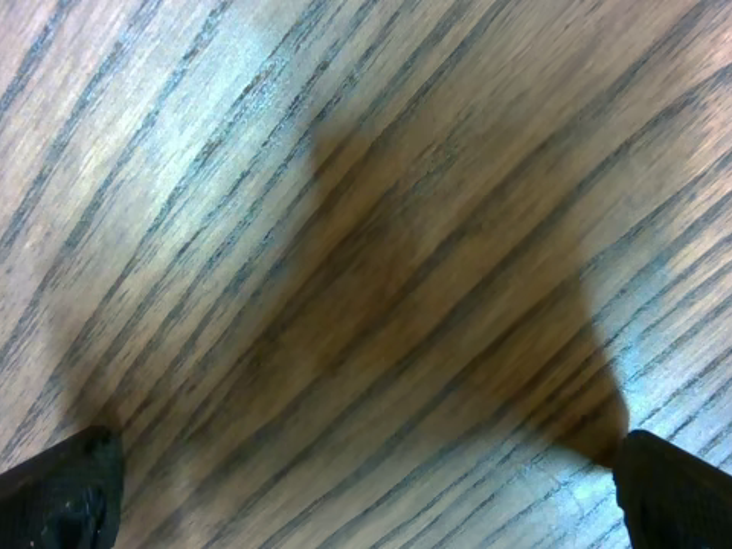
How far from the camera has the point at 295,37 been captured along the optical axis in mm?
77

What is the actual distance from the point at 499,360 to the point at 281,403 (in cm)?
4.2

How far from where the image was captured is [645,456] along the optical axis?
0.084 meters

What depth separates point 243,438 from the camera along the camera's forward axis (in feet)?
0.316

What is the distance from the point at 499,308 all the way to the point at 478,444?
28 mm

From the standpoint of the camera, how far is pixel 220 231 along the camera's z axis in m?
0.085

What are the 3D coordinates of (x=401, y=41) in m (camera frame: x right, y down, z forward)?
(0.006, -0.036, 0.077)

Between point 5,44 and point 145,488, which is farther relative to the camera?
point 145,488

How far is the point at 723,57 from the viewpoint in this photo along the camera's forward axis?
0.250 feet

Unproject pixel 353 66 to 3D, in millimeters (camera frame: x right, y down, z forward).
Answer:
(-2, -33, 78)

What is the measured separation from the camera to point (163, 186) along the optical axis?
3.29 inches

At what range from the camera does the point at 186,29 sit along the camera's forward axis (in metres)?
0.077

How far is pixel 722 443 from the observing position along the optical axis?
0.095m

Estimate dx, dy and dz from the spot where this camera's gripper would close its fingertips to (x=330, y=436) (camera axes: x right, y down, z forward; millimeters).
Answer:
(-9, -3, 1)

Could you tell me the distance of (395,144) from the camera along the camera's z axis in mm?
81

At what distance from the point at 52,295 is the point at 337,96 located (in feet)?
0.201

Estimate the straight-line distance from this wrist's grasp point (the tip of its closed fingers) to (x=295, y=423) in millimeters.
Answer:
17

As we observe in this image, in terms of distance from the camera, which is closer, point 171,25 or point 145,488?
point 171,25

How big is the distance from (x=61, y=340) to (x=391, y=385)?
6.1 cm

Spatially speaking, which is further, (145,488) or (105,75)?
(145,488)

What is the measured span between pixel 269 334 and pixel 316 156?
3.3cm

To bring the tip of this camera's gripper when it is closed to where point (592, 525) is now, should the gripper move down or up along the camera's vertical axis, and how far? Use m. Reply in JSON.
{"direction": "down", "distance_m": 0.018}

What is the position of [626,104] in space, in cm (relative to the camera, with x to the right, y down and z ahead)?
(4.2, -2.8, 7.8)

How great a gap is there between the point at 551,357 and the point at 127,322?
3.06 inches

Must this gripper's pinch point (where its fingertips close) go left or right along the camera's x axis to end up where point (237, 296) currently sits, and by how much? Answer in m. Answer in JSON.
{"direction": "left", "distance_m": 0.025}
